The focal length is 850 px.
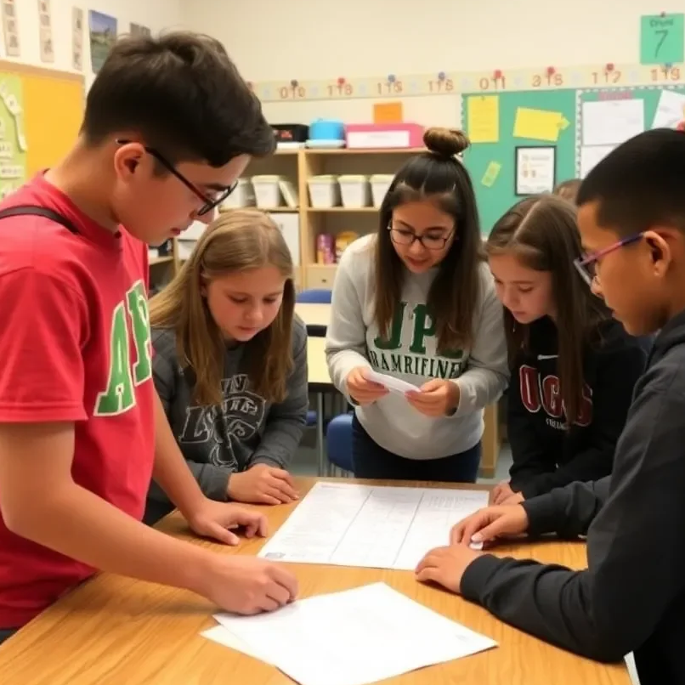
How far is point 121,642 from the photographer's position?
1.05 metres

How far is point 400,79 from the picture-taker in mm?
4996

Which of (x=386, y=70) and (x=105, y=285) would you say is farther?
(x=386, y=70)

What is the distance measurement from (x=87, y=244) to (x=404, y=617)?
2.03ft

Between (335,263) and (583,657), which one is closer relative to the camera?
(583,657)

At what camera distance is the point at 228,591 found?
3.57 feet

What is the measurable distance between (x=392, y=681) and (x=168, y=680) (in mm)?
251

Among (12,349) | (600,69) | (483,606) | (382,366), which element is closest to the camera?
(12,349)

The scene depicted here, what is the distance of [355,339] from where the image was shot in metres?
1.96

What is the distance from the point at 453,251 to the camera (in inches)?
72.8

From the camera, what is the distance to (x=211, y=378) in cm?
161

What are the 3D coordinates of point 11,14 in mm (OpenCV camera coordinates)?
(-1486, -1476, 3859)

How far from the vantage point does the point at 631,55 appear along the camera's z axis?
461 centimetres

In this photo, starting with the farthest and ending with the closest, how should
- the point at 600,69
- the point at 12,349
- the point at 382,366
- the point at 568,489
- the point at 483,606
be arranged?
the point at 600,69 > the point at 382,366 > the point at 568,489 > the point at 483,606 > the point at 12,349

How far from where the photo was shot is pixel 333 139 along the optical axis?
4903 mm

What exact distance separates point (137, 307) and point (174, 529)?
0.42 metres

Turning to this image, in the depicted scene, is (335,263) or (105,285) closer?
(105,285)

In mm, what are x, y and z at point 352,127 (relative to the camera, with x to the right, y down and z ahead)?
(56, -1220, 4825)

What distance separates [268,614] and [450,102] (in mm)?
4276

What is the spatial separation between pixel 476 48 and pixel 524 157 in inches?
27.1

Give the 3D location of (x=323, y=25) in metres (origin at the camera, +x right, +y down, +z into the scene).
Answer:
(-0.11, -1.90, 5.10)

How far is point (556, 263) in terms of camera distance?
1.58 meters

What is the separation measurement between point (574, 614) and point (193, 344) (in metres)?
0.88
